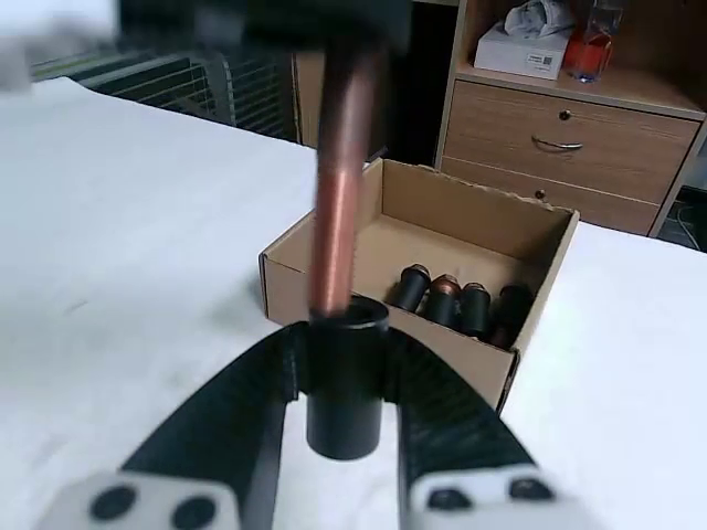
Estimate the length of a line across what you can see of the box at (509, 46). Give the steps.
True size ~ 18.4 cm
Endpoints: (478, 41), (564, 55)
Size in the image = sqrt((564 - 478)**2 + (55 - 41)**2) = 87 px
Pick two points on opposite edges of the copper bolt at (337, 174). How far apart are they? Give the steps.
True size ~ 6.2 cm
Endpoints: (320, 316), (354, 46)
Size in the image = sqrt((354 - 320)**2 + (316 - 46)**2) = 272 px
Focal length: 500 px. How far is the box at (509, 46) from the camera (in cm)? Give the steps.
Depth = focal length * true size / size in the image = 500 * 18.4 / 87 = 105.7 cm
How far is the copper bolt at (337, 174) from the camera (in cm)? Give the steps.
Depth = focal length * true size / size in the image = 500 * 6.2 / 272 = 11.4 cm
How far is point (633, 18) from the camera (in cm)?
114.9
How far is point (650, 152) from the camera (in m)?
1.04
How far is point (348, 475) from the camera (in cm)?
23.8
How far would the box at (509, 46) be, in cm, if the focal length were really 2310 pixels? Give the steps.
Depth = focal length * true size / size in the image = 2310 * 18.4 / 87 = 488.6 cm
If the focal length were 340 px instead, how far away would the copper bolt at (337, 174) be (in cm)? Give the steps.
Depth = focal length * true size / size in the image = 340 * 6.2 / 272 = 7.8 cm
